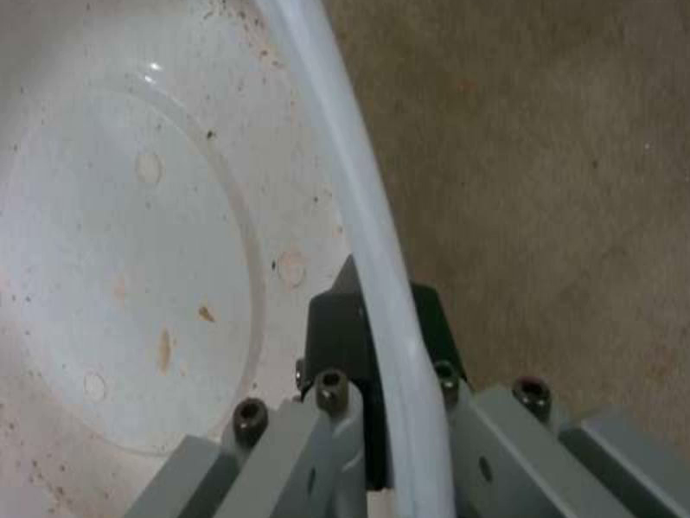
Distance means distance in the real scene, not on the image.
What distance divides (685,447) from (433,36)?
593 mm

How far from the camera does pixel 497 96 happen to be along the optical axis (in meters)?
0.66

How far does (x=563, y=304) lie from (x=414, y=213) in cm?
25.1

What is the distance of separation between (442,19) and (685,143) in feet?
1.20

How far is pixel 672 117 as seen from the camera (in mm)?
597

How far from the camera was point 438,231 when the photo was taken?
699 millimetres

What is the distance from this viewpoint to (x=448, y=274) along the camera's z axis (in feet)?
2.29

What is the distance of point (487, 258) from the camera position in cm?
68.1

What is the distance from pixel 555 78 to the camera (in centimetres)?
62.9

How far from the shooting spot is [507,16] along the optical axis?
635 millimetres

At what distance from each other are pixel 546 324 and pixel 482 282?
106 mm

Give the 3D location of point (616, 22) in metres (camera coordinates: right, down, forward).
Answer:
(0.384, -0.251, 0.597)

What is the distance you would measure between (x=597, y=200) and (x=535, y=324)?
0.17 m

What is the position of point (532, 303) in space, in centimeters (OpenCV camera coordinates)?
(29.3, 5.1, 66.8)

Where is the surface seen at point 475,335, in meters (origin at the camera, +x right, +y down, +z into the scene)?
(0.213, 0.092, 0.694)

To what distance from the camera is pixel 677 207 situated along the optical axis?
607mm

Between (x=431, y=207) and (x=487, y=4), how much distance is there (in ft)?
0.81

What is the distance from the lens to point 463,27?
656 mm
